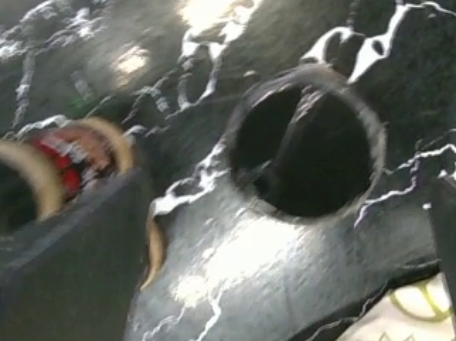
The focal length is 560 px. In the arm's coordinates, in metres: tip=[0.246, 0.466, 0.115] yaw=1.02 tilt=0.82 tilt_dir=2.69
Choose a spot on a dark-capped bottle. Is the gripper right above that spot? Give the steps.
Dark-capped bottle: at (303, 143)
Spot straight below the gripper: (285, 190)
Gap right in the picture ≈ 0.006 m
Gap up in the picture ≈ 0.014 m
Picture right, in the arm's axes = (cos(yaw), sin(yaw)) = (cos(1.02), sin(1.02)) = (0.523, 0.852)
Picture up, in the arm's axes = (-sin(yaw), cos(yaw)) = (-0.852, 0.523)
Move = gap right × picture right + gap up × picture up = 0.006 × (0.523, 0.852) + 0.014 × (-0.852, 0.523) = (-0.009, 0.012) m
Goal = tip + move = (0.246, 0.466) + (-0.009, 0.012) = (0.237, 0.478) m
Distance to move = √((-0.009)² + 0.012²) = 0.015 m
Lined up (within 0.02 m)? 0.015 < 0.02, so yes
